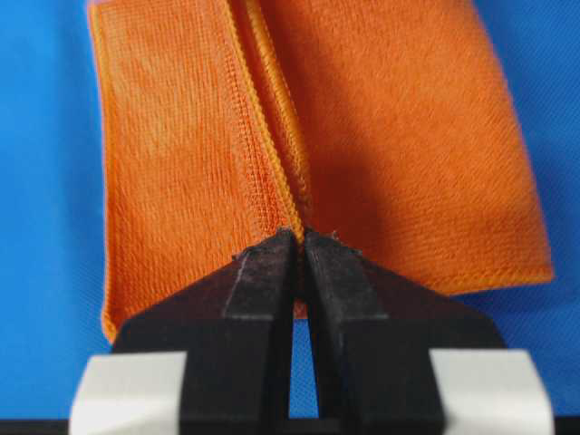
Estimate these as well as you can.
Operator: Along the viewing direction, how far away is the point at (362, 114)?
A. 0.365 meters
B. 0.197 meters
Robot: B.
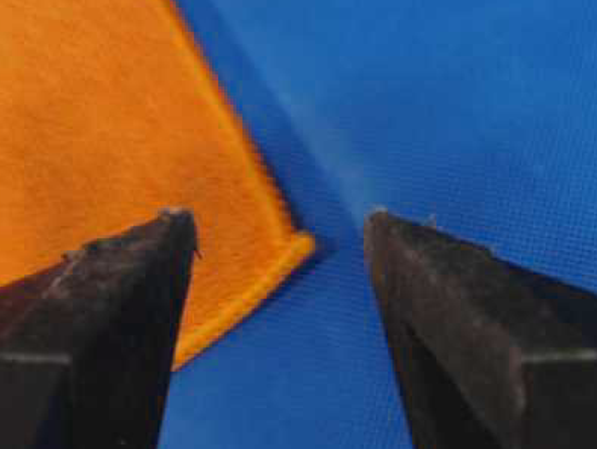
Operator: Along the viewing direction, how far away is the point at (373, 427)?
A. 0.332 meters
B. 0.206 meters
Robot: B.
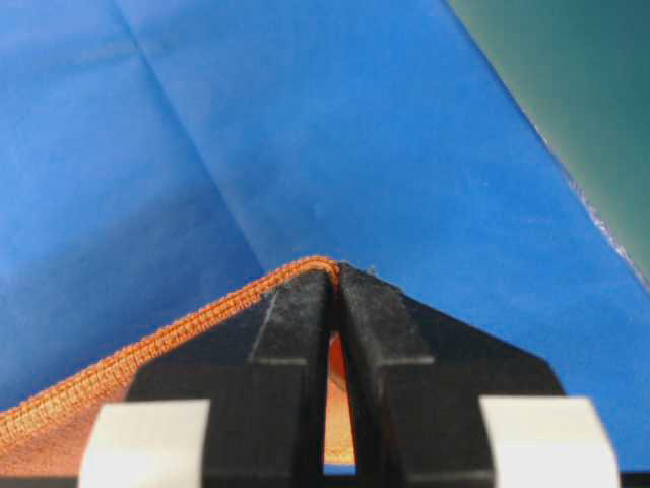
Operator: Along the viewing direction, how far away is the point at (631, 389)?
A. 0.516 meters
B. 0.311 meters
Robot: B.
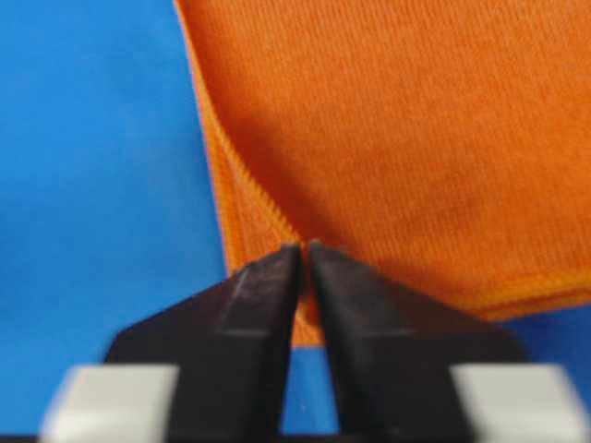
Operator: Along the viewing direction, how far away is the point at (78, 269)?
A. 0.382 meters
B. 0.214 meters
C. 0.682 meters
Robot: B.
